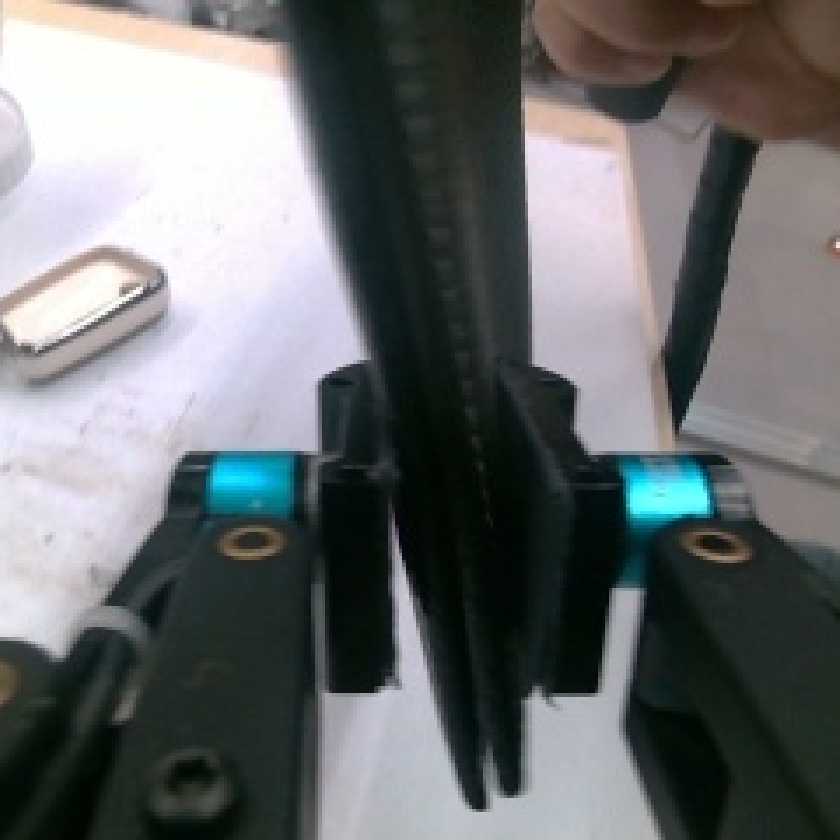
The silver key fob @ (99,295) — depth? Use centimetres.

27.7 cm

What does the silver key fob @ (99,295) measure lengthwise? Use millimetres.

65 mm

